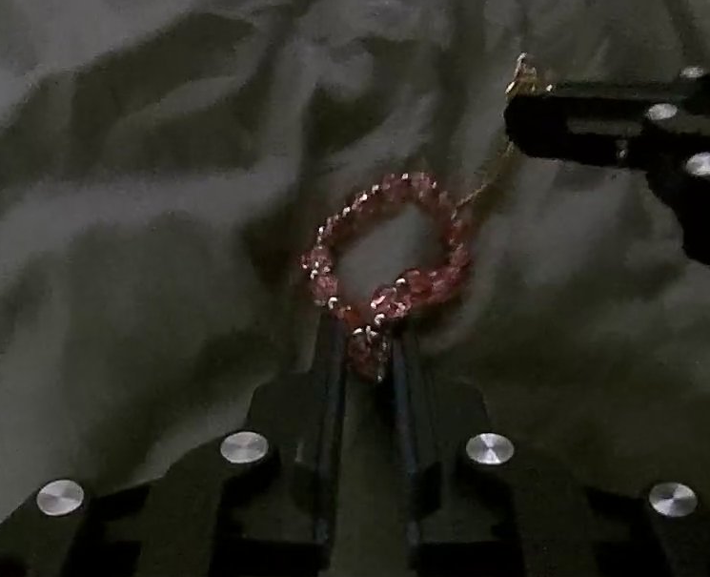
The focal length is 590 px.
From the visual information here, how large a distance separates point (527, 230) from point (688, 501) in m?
0.12

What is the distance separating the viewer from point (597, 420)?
15.1 cm

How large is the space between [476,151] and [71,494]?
161 millimetres

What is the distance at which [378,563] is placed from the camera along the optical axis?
4.82 inches

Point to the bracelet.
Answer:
(390,256)

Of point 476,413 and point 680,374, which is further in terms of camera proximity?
point 680,374

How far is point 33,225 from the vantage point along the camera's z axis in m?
0.12

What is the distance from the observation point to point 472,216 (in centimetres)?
17.5

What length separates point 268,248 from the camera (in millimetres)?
140

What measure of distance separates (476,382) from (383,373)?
2.7 cm

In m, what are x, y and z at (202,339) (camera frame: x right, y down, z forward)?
(-0.033, 0.011, 0.124)

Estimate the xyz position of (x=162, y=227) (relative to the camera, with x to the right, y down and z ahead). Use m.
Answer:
(-0.043, -0.013, 0.128)

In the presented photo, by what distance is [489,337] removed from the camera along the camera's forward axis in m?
0.15

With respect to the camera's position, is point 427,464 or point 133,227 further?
point 133,227

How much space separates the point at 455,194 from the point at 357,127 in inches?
1.42

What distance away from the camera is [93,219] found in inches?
4.81

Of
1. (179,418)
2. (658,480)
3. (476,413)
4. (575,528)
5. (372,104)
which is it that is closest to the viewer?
(575,528)

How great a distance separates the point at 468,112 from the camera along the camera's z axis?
19.5 centimetres
